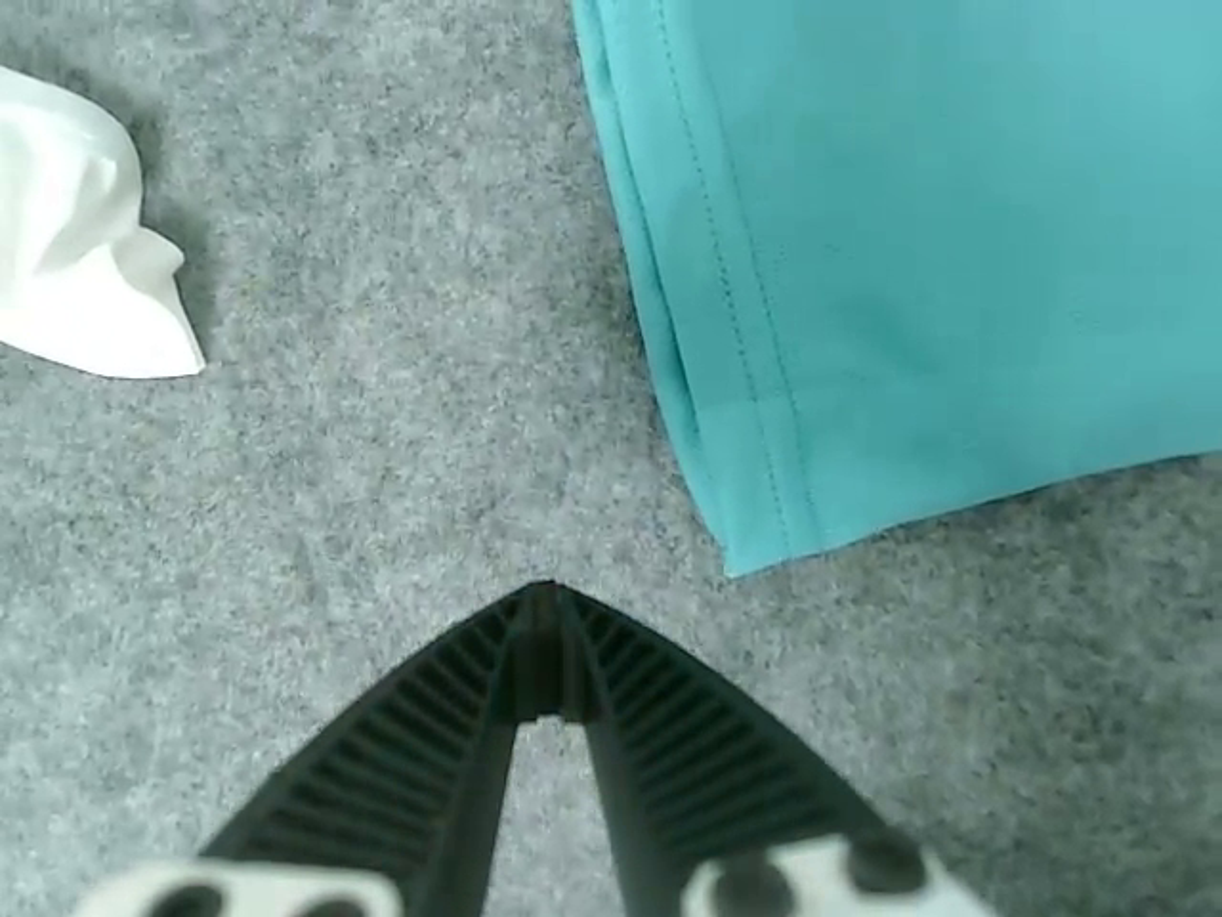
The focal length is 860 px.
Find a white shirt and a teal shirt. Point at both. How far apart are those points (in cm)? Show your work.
White shirt: at (86, 251), depth ≈ 16.5 cm
Teal shirt: at (917, 251), depth ≈ 16.9 cm
Difference in the image plane ≈ 16.0 cm
Depth difference = 16.9 − 16.5 = 0.4 cm
Straight-line distance = √(difference in the image plane² + depth difference²) = √(16.0² + 0.4²) = 16.0 cm
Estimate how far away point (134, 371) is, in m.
0.184
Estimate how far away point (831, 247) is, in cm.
17.1
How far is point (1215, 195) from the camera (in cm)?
16.4
